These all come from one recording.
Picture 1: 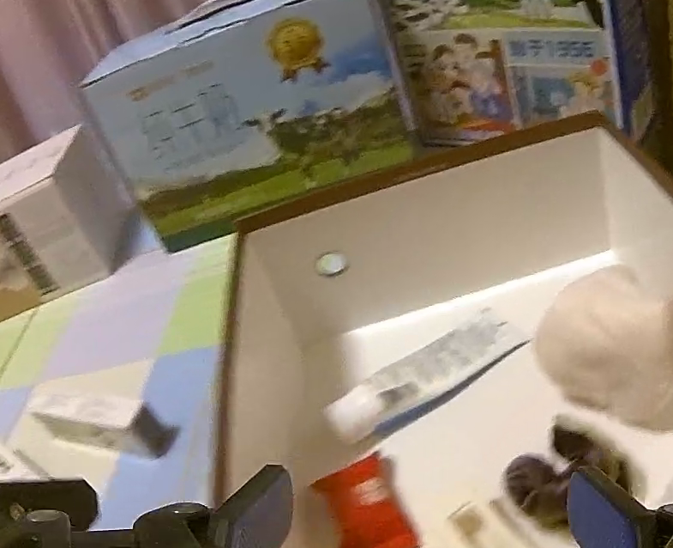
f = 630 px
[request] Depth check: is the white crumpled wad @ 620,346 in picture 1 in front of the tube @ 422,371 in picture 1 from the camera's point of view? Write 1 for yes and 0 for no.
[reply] 1
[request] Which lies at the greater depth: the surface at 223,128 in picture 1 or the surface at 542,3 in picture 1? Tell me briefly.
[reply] The surface at 223,128 in picture 1 is deeper.
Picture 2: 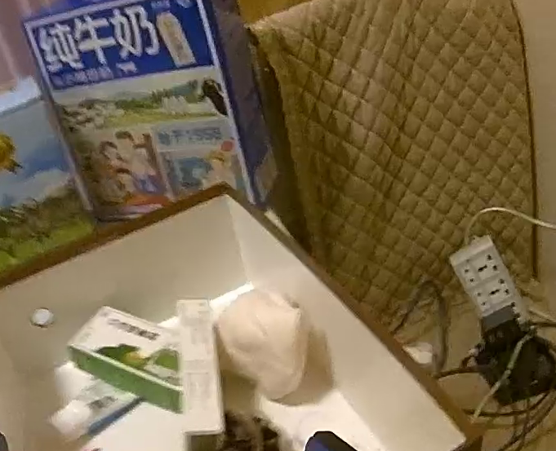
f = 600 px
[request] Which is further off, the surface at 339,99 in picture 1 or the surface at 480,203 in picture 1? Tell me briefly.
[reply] The surface at 339,99 in picture 1 is farther.
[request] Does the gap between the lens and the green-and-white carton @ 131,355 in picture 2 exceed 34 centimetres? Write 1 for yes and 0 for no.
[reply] 1
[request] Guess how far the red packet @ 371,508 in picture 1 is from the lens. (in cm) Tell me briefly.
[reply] Somewhere near 33.2 centimetres.
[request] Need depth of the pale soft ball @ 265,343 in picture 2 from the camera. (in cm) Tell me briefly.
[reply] That's 44.1 centimetres.
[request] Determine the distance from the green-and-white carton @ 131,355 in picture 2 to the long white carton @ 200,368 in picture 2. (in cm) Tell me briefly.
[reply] Roughly 8.5 centimetres.
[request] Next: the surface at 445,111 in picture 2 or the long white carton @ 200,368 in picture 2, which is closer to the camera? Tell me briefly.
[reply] The long white carton @ 200,368 in picture 2, by the look of it.
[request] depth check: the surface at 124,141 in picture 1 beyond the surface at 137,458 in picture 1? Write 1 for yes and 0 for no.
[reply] 1
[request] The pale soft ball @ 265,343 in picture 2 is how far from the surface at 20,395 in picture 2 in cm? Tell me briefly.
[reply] It comes to 22.6 centimetres.
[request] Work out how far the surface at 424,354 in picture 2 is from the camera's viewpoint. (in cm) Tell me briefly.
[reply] Its depth is about 86.8 centimetres.
